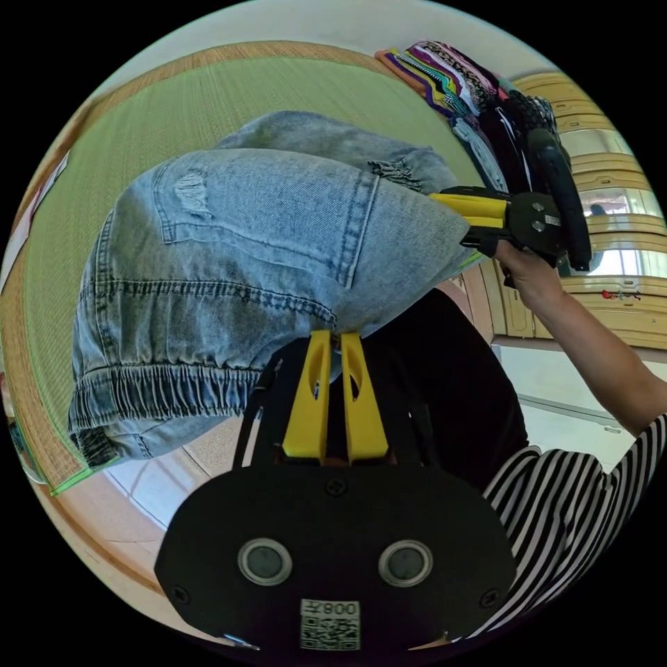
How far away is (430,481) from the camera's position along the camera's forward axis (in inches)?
1.83

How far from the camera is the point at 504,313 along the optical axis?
1283 mm

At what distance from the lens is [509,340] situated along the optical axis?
1333mm

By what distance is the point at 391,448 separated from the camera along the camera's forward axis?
0.063m

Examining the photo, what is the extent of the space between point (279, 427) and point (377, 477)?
4.0 centimetres

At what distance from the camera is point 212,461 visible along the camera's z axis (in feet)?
2.001

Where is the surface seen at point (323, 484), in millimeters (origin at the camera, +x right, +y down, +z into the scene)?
(-4, 41, 48)

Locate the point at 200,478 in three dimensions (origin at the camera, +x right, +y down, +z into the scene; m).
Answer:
(-0.593, 0.589, 0.587)

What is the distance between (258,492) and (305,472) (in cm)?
1.6

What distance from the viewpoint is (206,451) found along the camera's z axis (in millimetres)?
600

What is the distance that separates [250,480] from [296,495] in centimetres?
1.5

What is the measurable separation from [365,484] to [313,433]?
2.8 centimetres

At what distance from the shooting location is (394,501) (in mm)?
43

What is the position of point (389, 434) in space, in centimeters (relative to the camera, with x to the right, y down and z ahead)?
(1.9, 3.5, 6.7)

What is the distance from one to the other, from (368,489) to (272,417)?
0.045 m

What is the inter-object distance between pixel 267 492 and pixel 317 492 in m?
0.014

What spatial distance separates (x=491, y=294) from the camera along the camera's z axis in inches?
50.96

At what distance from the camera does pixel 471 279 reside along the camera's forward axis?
1.228 m
